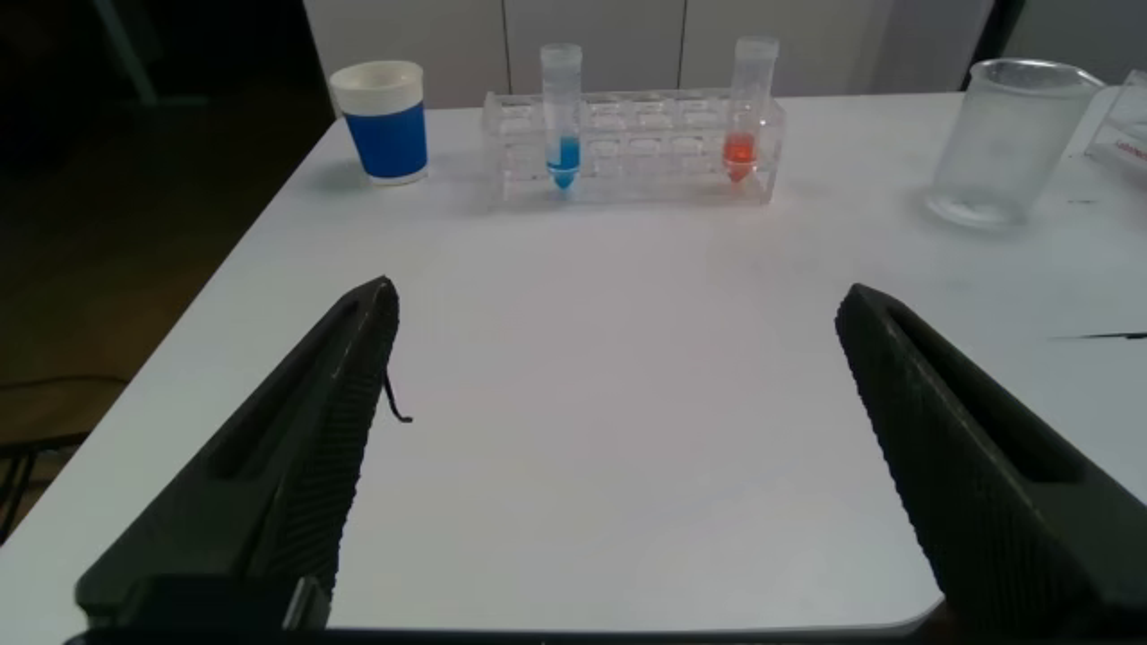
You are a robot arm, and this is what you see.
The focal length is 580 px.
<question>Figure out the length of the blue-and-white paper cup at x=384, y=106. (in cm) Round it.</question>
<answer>11 cm</answer>
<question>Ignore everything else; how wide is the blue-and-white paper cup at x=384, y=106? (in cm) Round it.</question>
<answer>6 cm</answer>
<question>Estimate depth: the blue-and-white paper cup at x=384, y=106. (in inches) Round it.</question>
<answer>19 in</answer>
